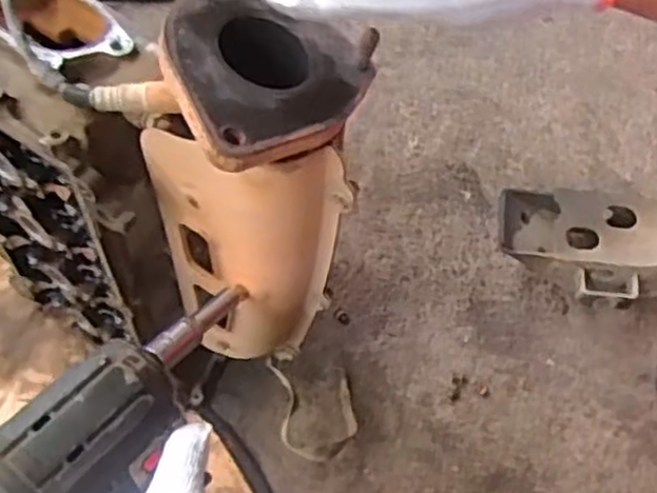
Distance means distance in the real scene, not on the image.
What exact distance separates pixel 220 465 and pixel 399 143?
0.424 metres

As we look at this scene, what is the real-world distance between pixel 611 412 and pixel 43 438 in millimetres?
525

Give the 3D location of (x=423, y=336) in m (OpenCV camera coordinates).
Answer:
(0.098, 0.093, 0.751)

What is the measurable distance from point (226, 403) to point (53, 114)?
0.343m

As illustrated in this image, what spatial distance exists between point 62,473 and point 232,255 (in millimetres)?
177

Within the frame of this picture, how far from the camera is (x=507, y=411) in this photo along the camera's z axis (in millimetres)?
705

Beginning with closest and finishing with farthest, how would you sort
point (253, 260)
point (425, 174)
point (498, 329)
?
1. point (253, 260)
2. point (498, 329)
3. point (425, 174)

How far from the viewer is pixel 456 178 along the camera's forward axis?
0.854 meters

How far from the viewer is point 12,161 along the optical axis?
1.665 feet

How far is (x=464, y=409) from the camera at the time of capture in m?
0.710

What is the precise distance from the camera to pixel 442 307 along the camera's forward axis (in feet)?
2.520

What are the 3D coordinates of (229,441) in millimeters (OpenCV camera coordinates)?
(-92, 184, 697)

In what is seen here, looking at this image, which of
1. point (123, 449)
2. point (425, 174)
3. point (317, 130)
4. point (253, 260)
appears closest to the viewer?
point (317, 130)

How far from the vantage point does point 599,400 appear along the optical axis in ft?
2.321

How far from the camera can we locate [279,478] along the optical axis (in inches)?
27.01

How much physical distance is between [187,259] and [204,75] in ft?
0.688

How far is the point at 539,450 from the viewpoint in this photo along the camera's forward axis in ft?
2.242

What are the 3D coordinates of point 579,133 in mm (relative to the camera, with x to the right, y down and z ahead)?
(306, -138, 887)

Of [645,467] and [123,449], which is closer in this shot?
[123,449]

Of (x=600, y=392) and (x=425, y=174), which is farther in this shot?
(x=425, y=174)

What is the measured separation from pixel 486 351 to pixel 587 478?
15.8 cm

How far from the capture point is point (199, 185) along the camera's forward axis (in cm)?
47.1

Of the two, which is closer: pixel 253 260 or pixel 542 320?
pixel 253 260
